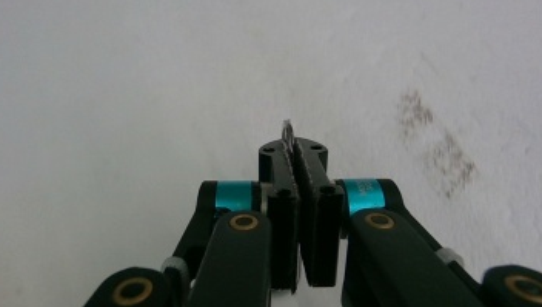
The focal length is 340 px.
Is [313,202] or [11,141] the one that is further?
[11,141]

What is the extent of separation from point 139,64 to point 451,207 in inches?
6.61

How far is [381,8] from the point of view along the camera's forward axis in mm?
190

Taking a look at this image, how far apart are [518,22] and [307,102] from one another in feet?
0.408

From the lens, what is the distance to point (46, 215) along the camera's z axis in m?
0.146

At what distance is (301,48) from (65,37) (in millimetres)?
135

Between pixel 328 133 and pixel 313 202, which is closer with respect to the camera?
pixel 313 202

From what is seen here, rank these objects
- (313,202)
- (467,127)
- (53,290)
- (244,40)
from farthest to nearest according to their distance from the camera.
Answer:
(244,40) > (467,127) > (53,290) > (313,202)

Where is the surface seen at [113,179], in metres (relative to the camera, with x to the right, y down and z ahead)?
(-0.074, 0.012, 0.153)

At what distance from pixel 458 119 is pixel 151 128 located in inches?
5.80

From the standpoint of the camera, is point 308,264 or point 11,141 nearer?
point 308,264

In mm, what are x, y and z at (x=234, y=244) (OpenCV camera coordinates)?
(-7, 17, 62)

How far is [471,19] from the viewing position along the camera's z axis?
186mm

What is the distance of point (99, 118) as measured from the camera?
0.165m

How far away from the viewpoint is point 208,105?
0.167 metres

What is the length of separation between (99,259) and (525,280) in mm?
143

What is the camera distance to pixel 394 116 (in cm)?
16.3

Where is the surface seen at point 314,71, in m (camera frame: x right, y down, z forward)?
(0.022, -0.042, 0.174)

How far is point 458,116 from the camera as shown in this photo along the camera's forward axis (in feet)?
0.535

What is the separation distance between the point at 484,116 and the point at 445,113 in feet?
0.058

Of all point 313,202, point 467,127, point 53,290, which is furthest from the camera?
point 467,127

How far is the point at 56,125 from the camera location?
0.538 ft

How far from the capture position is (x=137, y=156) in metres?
0.157
